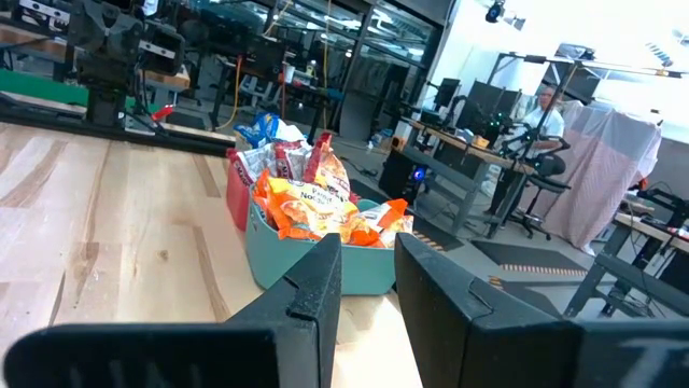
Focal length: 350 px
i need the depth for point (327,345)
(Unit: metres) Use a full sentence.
The distance from the camera to point (327,345) is 0.08 m.
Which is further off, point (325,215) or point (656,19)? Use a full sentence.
In terms of distance to the camera, between point (325,215) and point (656,19) the larger belongs to point (656,19).
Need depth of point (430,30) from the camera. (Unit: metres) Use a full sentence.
The image puts point (430,30) at a depth of 4.96 m.
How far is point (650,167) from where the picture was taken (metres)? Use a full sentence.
The z-distance from the camera to point (650,167) is 4.03 m.
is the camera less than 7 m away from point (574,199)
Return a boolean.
True
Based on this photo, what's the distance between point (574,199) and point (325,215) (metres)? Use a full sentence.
From point (574,199) to point (325,215) it is 5.09 m.
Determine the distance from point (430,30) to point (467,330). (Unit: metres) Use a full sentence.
A string stretched from point (430,30) to point (467,330) would measure 5.56 m.
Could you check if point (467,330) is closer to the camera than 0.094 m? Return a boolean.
True
